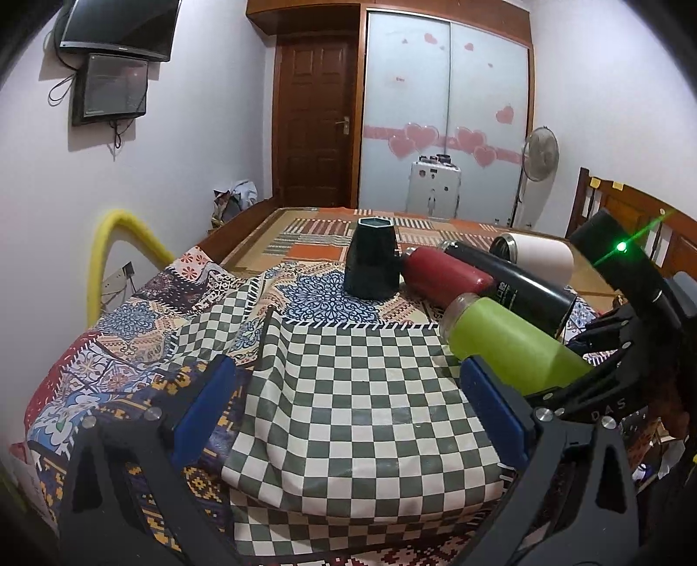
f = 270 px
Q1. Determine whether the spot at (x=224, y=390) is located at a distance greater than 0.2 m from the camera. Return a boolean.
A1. False

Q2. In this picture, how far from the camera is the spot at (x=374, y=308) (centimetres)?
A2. 31.0 cm.

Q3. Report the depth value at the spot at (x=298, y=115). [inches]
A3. 91.7 in.

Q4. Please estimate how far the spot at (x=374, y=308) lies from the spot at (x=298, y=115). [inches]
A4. 106.8 in.

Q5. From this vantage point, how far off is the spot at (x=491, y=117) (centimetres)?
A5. 169.4 cm.

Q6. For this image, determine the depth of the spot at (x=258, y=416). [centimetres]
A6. 15.6 cm.

